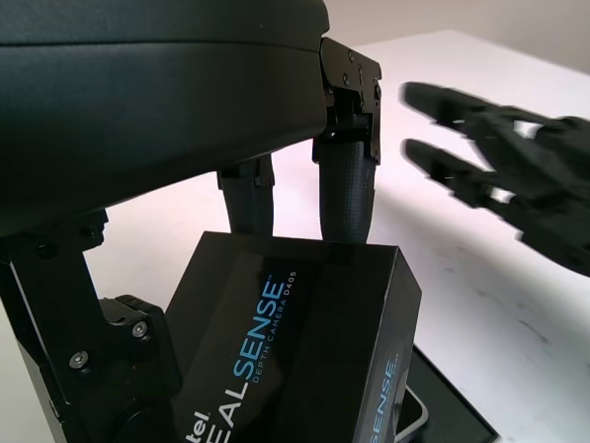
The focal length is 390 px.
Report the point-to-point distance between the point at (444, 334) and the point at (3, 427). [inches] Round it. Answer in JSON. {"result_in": 10}
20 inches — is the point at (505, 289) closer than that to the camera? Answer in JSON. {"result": true}
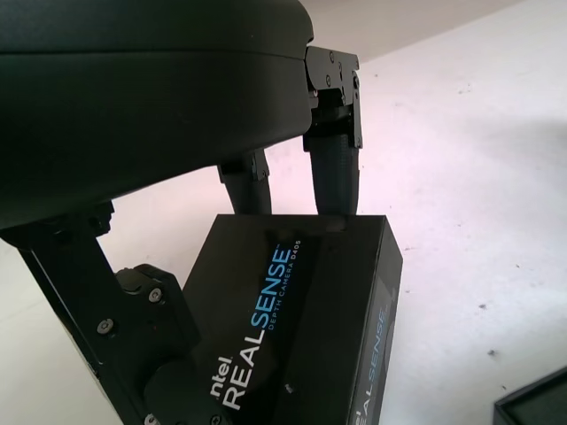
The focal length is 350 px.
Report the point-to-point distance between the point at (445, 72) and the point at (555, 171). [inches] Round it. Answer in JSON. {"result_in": 5}
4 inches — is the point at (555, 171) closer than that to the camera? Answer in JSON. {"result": false}
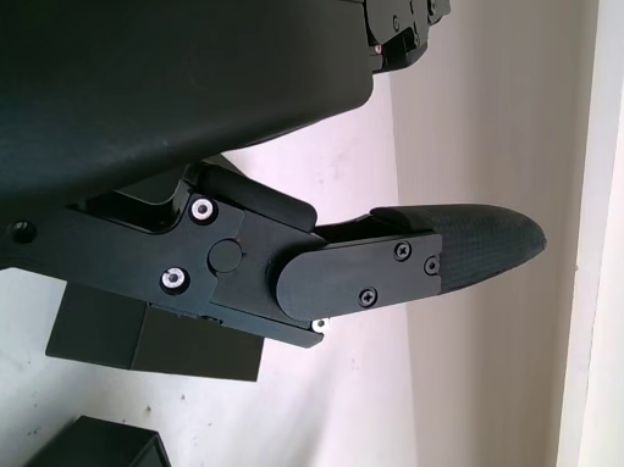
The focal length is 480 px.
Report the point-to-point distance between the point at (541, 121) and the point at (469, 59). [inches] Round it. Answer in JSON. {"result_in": 4}
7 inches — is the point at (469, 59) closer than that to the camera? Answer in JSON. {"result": false}
